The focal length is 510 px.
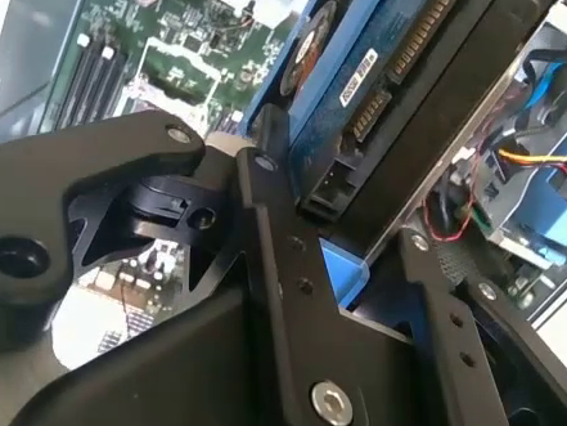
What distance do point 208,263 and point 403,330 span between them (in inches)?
1.67

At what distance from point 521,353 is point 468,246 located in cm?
36.3

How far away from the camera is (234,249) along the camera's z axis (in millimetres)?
96

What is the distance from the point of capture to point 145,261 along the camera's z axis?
0.521 meters

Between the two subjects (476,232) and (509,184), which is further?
(476,232)

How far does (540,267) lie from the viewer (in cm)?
36.8

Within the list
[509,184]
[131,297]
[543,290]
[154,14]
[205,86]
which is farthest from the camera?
[131,297]

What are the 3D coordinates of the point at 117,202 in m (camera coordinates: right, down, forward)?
(-0.033, -0.002, 0.101)

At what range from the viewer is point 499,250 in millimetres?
410

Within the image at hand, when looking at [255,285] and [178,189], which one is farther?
[178,189]

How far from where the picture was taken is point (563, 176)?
36.4 centimetres

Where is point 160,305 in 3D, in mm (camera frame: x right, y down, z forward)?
(-124, 92, 524)

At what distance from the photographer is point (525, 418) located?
0.095m

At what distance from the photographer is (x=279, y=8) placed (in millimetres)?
318

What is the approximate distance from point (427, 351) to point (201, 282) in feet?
0.150

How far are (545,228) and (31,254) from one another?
0.345 metres

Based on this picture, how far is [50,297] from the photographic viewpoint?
0.065 m

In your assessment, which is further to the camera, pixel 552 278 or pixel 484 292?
pixel 552 278

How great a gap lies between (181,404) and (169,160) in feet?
0.160

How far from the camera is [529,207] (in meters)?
0.361

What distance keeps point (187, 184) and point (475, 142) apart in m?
0.340

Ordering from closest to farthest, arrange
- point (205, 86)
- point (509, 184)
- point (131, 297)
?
point (509, 184)
point (205, 86)
point (131, 297)

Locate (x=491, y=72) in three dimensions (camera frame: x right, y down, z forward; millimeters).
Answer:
(42, -28, 99)
